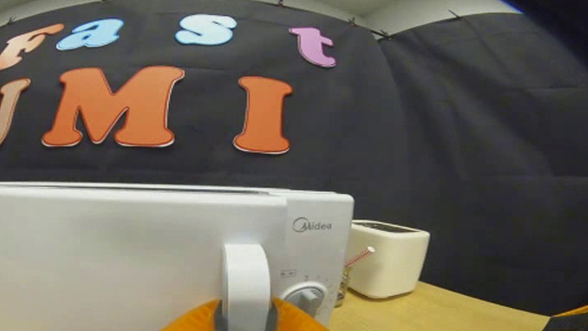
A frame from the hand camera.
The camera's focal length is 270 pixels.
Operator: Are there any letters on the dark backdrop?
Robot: Yes, there are.
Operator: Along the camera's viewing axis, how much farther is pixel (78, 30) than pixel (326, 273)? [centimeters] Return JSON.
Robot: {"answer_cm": 32.7}
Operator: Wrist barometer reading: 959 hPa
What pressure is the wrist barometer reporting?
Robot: The wrist barometer is reporting 959 hPa.
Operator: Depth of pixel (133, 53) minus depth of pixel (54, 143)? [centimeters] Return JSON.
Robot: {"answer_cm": 11.0}
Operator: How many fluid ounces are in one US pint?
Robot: There are 16 US fluid ounces in one US pint.
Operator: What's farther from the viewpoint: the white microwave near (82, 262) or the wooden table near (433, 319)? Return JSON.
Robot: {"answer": "wooden table"}
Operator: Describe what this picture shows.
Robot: A gripper with orange fingers is at the handle of a white Midea microwave on a wooden surface, with a smaller white appliance beside it and colorful letters on a black backdrop behind.
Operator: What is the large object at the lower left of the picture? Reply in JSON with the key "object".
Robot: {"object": "microwave"}
